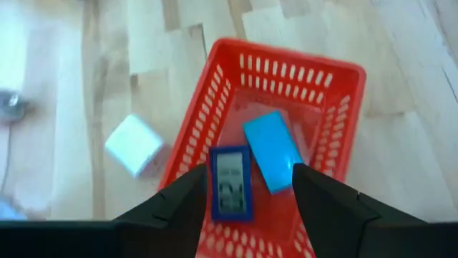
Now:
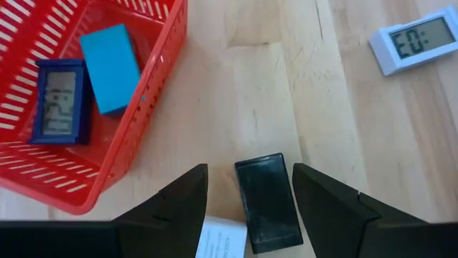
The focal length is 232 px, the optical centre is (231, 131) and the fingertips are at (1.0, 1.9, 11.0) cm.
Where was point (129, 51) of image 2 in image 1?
[289, 134]
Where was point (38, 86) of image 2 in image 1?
[210, 169]
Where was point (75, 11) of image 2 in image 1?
[227, 100]
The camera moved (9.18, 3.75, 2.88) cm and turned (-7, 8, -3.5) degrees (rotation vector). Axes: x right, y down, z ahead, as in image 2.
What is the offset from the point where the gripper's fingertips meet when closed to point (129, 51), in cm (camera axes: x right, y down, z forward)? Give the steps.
Match in image 1: (289, 134)
Lens distortion: small
With the camera's turn undone = (289, 134) rotated by (7, -8, 3.5) degrees = (256, 108)
Parallax in x = 256 - 129 = 127 px
Pixels from centre = 256 - 231 = 25 px
Depth = (focal length * move right - pixels from centre * move ahead) / parallax = (232 * 9.18 - 25 * 2.88) / 127 = (2129.76 - 72) / 127 = 2057.76 / 127 = 16.2 cm
Right of the camera = (x - centre x) * depth / focal length = (129 - 231) * 16.2 / 232 = -7.1 cm
Down from the camera = (y - centre y) * depth / focal length = (51 - 131) * 16.2 / 232 = -5.6 cm
From the fingertips = (right, down, depth) - fingertips = (-7.1, -5.6, 16.2) - (1.0, 1.9, 11.0) = (-8.1, -7.5, 5.2) cm
Would the fingertips close on that exact spot? no
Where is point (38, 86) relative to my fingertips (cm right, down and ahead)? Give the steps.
Match in image 1: (210, 169)
Lens distortion: small
With the camera's turn undone = (210, 169) rotated by (7, -8, 3.5) degrees = (176, 138)
Parallax in x = 176 - 38 = 138 px
Pixels from centre = 176 - 231 = -55 px
Depth = (focal length * move right - pixels from centre * move ahead) / parallax = (232 * 9.18 - (-55) * 2.88) / 138 = (2129.76 - (-158.4)) / 138 = 2288.16 / 138 = 16.6 cm
Right of the camera: about -14.0 cm
Down from the camera: about -3.2 cm
From the fingertips = (right, down, depth) - fingertips = (-14.0, -3.2, 16.6) - (1.0, 1.9, 11.0) = (-15.0, -5.1, 5.6) cm
Would the fingertips close on that exact spot? no
